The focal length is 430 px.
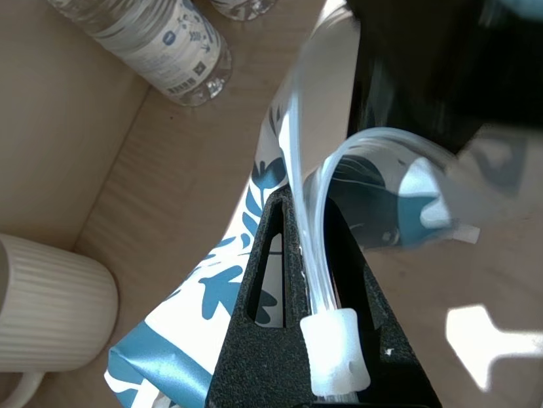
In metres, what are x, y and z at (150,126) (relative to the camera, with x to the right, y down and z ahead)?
(-0.109, -0.070, 0.385)

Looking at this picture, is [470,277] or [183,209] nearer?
[470,277]

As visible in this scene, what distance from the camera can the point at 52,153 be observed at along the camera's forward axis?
33.8 cm

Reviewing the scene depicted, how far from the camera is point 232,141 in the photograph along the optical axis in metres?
0.336

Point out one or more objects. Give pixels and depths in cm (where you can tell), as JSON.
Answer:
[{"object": "white slider", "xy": [333, 352]}, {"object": "ribbed white mug", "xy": [14, 305], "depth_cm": 25.3}, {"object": "printed bag", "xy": [171, 312]}]

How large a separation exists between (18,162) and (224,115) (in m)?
0.161

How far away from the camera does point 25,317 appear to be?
0.259m

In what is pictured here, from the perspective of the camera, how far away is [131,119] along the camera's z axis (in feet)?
1.290

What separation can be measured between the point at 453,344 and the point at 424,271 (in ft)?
0.133

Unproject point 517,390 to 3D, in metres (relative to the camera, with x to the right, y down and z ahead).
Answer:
(0.123, 0.093, 0.210)

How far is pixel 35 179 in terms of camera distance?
332mm

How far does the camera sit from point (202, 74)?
333mm

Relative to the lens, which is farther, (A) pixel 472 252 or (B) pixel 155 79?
(B) pixel 155 79

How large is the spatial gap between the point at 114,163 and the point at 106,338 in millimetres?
158

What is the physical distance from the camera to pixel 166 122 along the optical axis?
0.376 m

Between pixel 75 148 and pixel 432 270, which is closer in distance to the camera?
pixel 432 270

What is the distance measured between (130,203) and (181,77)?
0.117 m

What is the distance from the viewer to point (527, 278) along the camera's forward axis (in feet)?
0.722
